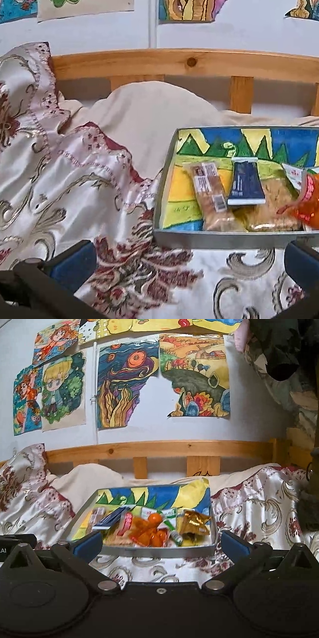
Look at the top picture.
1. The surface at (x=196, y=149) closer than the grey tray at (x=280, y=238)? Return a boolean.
False
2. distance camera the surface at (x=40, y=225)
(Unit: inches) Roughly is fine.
13
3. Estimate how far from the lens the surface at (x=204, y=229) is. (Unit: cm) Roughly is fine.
35
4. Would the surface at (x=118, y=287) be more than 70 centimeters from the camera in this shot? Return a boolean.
False
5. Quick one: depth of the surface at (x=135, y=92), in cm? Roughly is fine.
57
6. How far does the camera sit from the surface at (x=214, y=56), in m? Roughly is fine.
0.57
